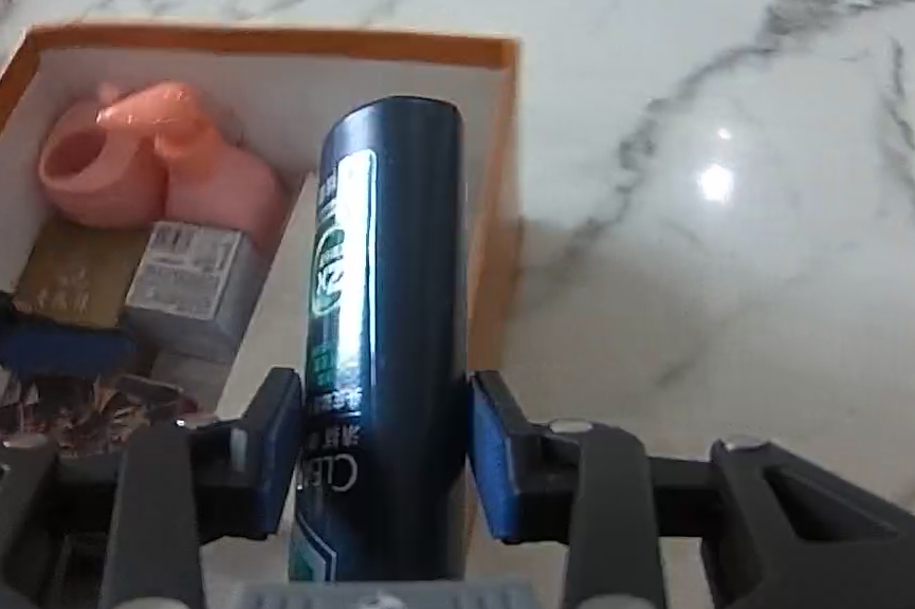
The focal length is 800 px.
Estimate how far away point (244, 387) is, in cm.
30.9
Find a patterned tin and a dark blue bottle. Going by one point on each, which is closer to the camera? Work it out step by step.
Patterned tin: pixel (94, 400), depth ≈ 31.8 cm
Dark blue bottle: pixel (390, 294), depth ≈ 13.8 cm
Compare the depths: 13.8 < 31.8
Closer: dark blue bottle
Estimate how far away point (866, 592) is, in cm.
5.4
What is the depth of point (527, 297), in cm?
34.8
